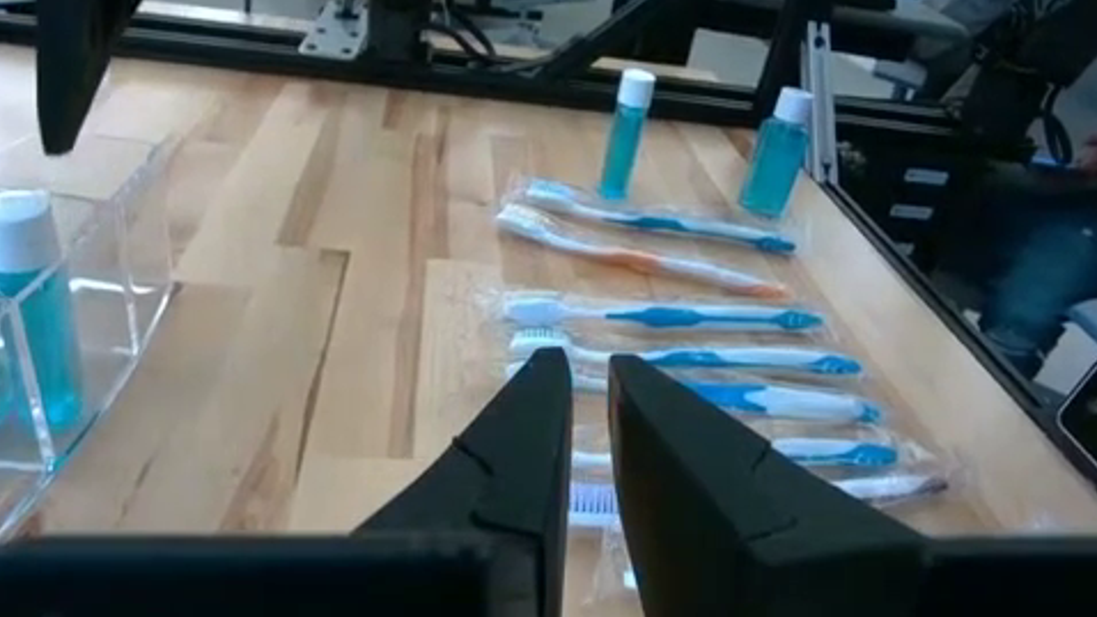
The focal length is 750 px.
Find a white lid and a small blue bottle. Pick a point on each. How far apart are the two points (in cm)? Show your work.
White lid: at (639, 83), depth ≈ 50.3 cm
Small blue bottle: at (781, 145), depth ≈ 53.4 cm
Difference in the image plane ≈ 11.4 cm
Depth difference = 53.4 - 50.3 = 3.1 cm
Straight-line distance = √(difference in the image plane² + depth difference²) = √(11.4² + 3.1²) = 11.8 cm
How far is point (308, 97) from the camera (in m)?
0.630
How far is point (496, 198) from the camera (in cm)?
51.9
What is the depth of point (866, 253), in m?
0.522
